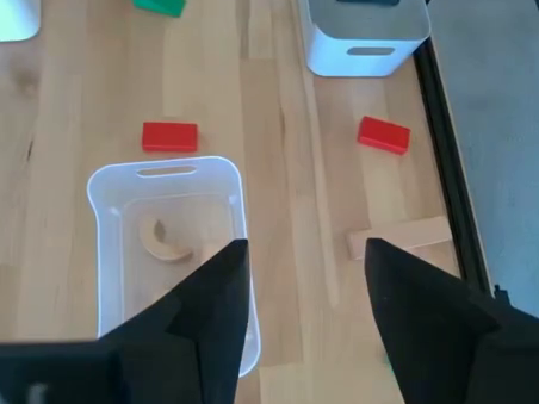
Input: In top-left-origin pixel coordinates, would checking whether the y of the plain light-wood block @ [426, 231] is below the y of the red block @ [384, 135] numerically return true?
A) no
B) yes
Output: A
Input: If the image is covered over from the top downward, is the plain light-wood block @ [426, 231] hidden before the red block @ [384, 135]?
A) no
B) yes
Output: A
